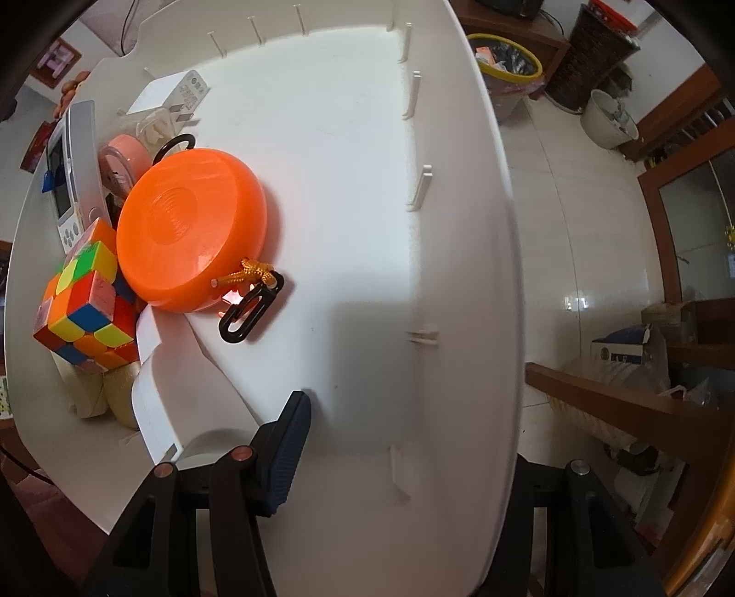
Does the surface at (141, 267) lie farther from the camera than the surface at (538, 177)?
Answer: no
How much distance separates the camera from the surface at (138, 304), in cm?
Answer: 10.7
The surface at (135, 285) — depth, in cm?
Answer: 9.0
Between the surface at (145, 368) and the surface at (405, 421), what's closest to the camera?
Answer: surface at (145, 368)
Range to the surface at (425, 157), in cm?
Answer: 10.1
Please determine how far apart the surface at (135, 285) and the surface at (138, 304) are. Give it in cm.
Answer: 2.5
